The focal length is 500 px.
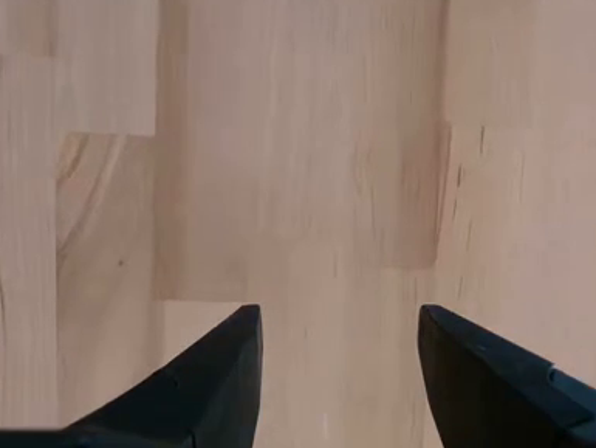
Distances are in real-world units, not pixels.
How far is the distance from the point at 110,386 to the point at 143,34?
171mm

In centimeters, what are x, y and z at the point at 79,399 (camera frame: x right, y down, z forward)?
(-10.8, 8.7, 24.7)

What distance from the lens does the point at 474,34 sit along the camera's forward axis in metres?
0.25

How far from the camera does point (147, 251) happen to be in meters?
0.24

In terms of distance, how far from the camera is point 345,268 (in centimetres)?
25.1

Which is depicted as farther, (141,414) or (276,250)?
(276,250)

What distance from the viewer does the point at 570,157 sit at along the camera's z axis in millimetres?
254

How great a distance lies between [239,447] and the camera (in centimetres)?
8.1

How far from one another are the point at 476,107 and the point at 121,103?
0.566 feet

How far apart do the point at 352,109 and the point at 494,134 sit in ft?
0.24

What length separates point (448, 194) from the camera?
25.2 centimetres

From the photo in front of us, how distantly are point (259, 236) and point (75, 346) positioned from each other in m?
0.10

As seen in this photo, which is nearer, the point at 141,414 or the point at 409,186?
the point at 141,414

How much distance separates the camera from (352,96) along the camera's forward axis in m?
0.25

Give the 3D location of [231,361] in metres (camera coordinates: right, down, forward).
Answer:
(-0.010, 0.021, 0.075)

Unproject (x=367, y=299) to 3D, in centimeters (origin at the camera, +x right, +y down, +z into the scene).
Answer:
(3.5, 3.8, 25.3)

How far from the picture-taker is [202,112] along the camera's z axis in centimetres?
24.3

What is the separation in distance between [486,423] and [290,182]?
182 mm

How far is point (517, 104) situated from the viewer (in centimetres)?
25.1

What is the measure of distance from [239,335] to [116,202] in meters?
0.18
